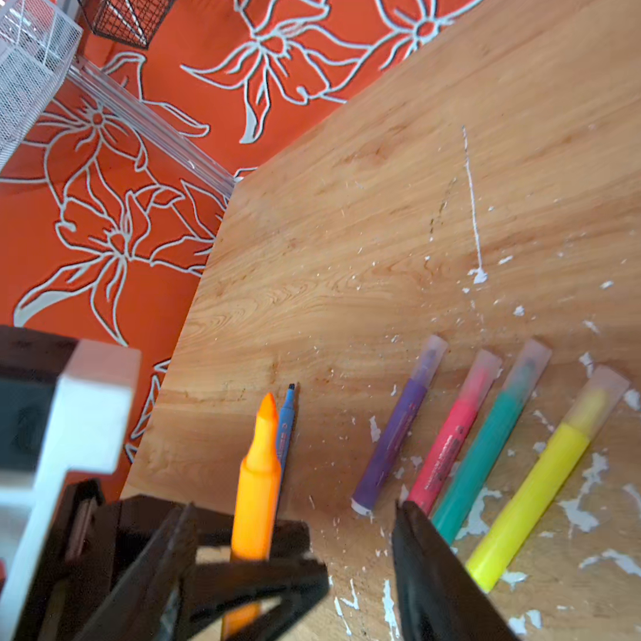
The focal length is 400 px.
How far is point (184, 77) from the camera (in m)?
0.714
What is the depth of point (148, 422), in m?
0.661
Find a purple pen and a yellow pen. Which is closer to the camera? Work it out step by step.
Purple pen: pixel (385, 456), depth ≈ 28.9 cm
Yellow pen: pixel (600, 394), depth ≈ 20.8 cm
Depths: 20.8 < 28.9
Closer: yellow pen
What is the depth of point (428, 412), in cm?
29.0
